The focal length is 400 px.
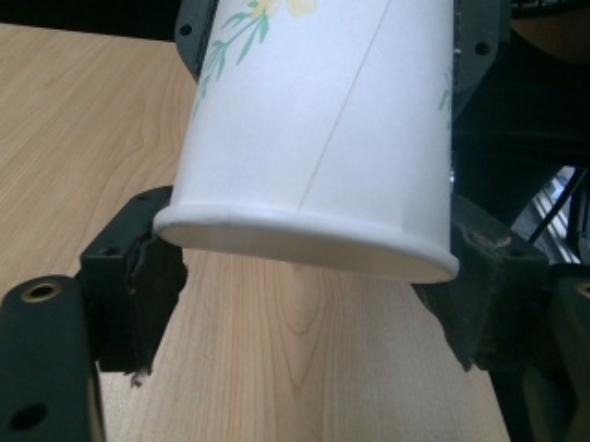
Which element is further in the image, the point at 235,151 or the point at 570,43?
the point at 570,43

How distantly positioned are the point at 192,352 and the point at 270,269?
0.067 metres

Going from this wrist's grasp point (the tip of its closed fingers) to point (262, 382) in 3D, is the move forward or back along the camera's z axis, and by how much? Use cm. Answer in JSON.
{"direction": "forward", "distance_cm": 8.0}

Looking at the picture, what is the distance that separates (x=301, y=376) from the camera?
198 millimetres

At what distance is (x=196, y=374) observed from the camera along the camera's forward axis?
0.624ft

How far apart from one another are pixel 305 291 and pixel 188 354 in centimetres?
7.4

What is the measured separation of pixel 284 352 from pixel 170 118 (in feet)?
0.757

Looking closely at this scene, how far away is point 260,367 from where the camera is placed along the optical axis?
198 millimetres

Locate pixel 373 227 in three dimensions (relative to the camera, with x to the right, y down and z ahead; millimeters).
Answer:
(10, 1, 50)

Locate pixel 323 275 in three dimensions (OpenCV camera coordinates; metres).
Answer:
(0.017, 0.033, 0.243)

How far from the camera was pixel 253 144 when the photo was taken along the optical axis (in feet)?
0.174

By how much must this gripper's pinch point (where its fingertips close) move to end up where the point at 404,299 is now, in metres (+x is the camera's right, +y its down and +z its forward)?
(0.061, 0.040, 0.127)

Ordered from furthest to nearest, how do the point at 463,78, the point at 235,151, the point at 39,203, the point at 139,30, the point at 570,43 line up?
the point at 139,30 > the point at 570,43 > the point at 39,203 > the point at 463,78 > the point at 235,151

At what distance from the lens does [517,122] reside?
32.6 cm

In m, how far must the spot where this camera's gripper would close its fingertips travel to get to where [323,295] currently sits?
0.127

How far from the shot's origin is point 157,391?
18.2cm

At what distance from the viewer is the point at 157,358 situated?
19.3 cm

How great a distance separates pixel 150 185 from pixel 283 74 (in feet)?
0.803

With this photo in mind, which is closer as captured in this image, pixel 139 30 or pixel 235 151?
pixel 235 151

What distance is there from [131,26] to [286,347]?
1.438 ft

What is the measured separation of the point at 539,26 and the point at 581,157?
119 millimetres

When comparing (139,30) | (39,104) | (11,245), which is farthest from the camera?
(139,30)

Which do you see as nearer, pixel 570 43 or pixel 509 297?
pixel 509 297

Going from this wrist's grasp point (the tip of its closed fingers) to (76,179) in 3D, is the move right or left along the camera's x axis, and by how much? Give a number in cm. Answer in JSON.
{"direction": "left", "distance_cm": 15.8}

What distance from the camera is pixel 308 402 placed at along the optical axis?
0.190 meters

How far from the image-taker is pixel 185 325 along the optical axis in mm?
208

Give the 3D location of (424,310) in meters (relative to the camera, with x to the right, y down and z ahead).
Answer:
(0.075, 0.052, 0.236)
